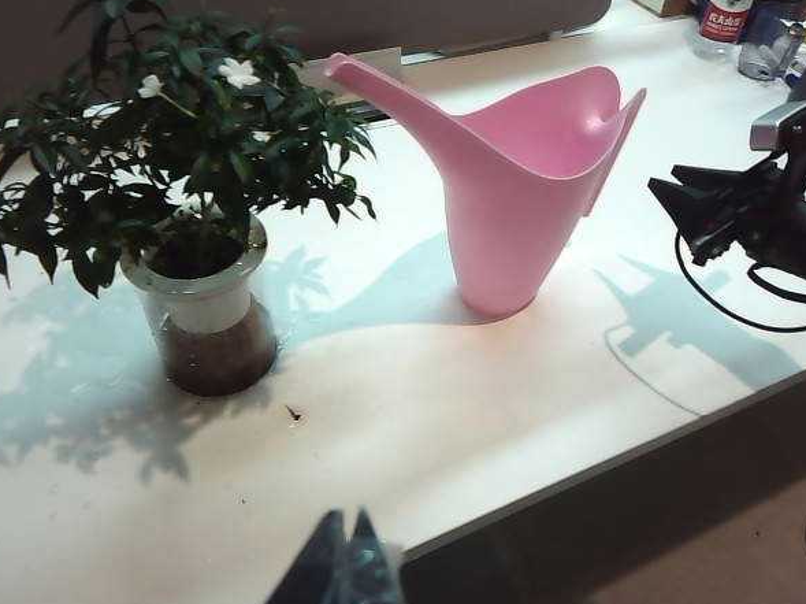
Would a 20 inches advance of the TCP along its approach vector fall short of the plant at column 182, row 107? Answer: No
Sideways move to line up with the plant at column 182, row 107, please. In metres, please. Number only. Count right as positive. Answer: -0.121
